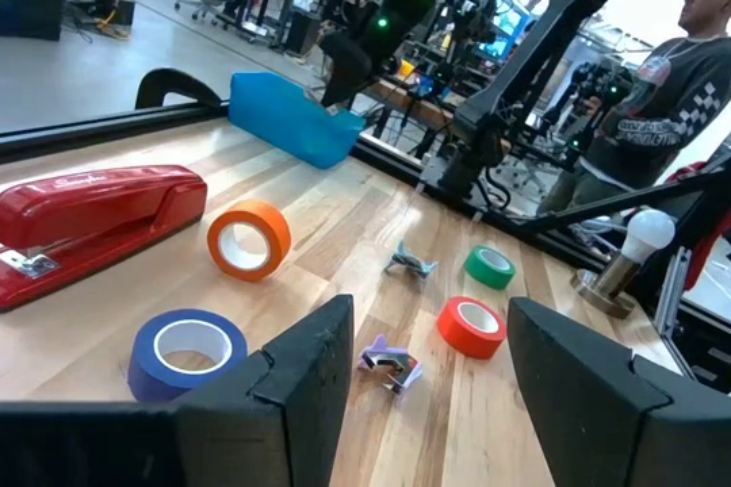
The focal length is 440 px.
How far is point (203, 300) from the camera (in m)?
0.324
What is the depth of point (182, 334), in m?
0.267
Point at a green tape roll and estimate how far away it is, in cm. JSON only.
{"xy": [490, 268], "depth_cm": 54.3}
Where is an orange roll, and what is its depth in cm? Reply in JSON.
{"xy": [241, 263], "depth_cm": 36.2}
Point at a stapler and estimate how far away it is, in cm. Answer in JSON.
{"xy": [72, 222], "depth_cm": 26.9}
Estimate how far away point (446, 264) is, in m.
0.555
